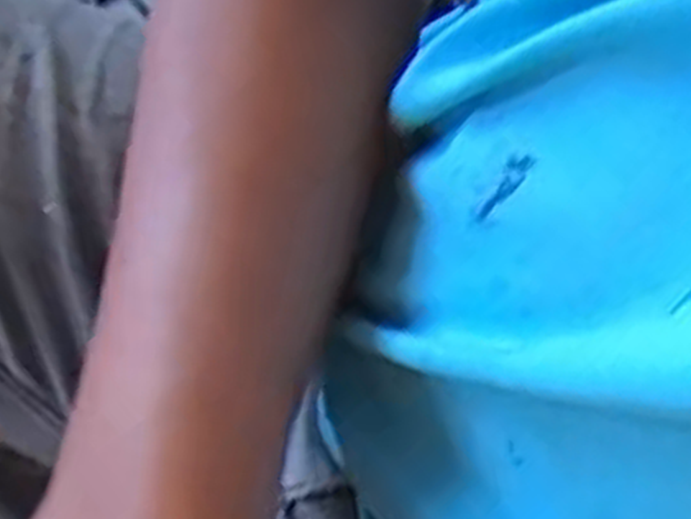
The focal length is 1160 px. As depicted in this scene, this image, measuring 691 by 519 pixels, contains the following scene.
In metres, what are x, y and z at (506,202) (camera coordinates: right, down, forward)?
(0.034, -0.012, 0.251)

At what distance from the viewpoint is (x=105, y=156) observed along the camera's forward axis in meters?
0.415

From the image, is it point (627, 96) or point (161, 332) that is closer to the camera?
point (627, 96)

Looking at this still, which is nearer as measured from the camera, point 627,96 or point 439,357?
point 627,96

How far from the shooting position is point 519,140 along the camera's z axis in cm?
25.2

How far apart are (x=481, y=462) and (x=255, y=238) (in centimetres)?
7.5

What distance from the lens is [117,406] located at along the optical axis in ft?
0.856

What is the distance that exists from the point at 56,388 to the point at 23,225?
58 mm

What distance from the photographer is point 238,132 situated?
0.947 ft

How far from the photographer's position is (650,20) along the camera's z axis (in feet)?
0.702

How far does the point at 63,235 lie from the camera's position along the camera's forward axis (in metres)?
0.406

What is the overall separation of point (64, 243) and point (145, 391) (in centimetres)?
16.2

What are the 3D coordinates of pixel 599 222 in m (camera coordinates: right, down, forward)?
(0.050, -0.008, 0.233)

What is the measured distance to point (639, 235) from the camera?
225 mm

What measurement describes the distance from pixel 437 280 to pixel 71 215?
175mm

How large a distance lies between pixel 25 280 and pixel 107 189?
0.140ft

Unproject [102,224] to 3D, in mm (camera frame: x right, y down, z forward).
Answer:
(-86, -13, 409)

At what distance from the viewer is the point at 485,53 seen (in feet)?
0.839

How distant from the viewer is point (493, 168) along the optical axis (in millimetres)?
257

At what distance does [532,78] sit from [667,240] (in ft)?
0.156
